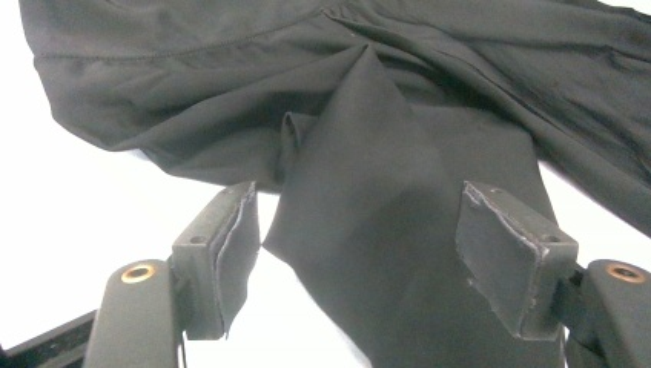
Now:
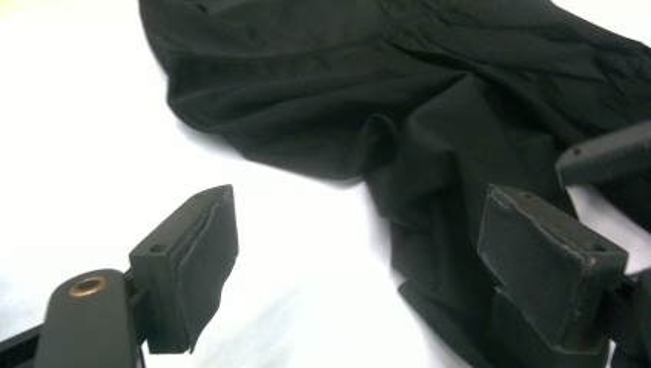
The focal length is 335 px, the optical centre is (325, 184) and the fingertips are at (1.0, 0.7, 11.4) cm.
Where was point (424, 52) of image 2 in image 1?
[371, 29]
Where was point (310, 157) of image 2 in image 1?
[238, 165]
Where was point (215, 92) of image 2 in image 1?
[119, 99]
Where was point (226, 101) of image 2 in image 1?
[135, 109]
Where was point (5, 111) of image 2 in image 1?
out of view
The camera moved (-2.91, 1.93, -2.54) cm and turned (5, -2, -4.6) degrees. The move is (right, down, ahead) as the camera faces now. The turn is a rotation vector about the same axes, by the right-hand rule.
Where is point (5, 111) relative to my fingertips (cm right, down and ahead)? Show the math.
Same point in image 1: out of view, so can't triangulate
Depth ~ 18.1 cm
Right of the camera ~ -17.5 cm
Down from the camera ~ -4.0 cm
From the fingertips = (right, down, depth) - fingertips = (-17.5, -4.0, 18.1) - (1.0, 0.7, 11.4) = (-18.5, -4.7, 6.7) cm
Between the fingers? no
